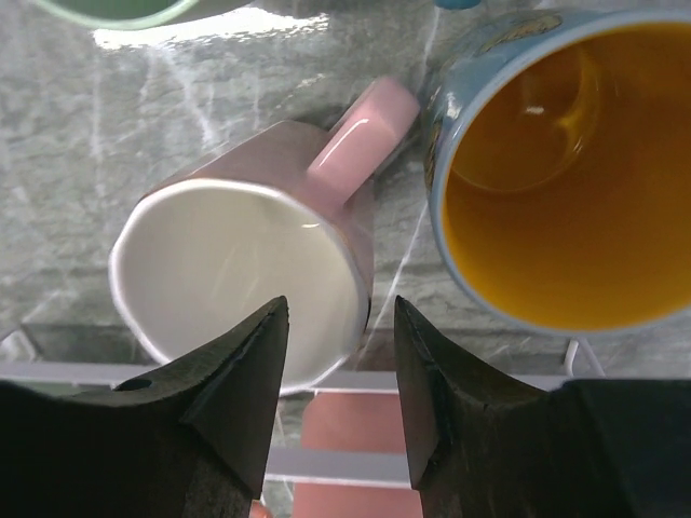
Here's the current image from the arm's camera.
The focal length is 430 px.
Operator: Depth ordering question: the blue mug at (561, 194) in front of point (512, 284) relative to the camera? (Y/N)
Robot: N
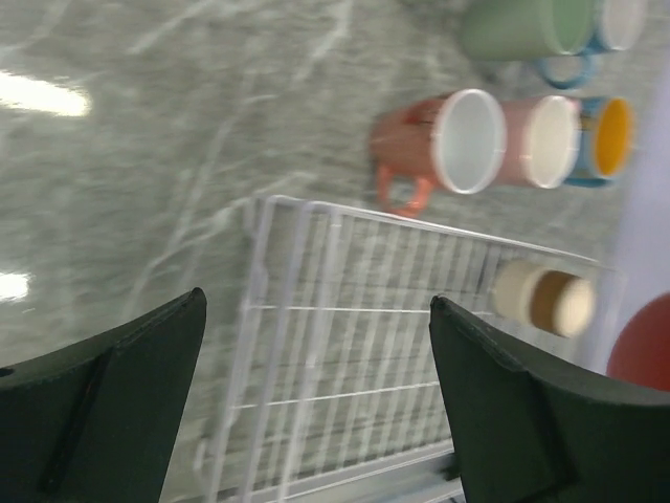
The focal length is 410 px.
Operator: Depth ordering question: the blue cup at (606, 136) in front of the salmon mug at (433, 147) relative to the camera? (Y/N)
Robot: N
